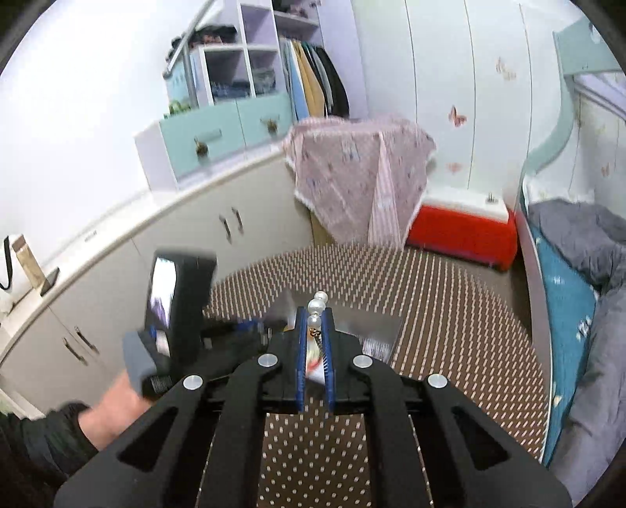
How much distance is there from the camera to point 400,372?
0.25 meters

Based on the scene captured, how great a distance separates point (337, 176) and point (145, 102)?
1060mm

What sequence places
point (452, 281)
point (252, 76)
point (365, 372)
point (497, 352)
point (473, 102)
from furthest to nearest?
point (473, 102)
point (252, 76)
point (452, 281)
point (497, 352)
point (365, 372)

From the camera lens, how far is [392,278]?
376 millimetres

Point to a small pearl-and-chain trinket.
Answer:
[316, 305]

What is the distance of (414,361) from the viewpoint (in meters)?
0.25

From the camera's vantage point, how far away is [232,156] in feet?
3.14

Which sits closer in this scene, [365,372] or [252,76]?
[365,372]

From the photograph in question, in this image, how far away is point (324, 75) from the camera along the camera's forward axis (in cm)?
117.2

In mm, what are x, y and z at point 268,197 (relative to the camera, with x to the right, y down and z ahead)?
(-200, -259, 1065)

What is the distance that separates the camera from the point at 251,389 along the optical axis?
61mm

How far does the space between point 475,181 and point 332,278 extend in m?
1.49

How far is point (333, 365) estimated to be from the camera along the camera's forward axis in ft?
0.25

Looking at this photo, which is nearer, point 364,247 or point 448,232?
point 364,247

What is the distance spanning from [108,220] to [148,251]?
0.39 metres

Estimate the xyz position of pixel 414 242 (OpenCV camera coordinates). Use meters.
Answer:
(0.650, -0.083, 1.452)

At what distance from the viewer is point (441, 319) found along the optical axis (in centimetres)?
29.3

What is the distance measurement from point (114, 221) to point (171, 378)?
931 mm
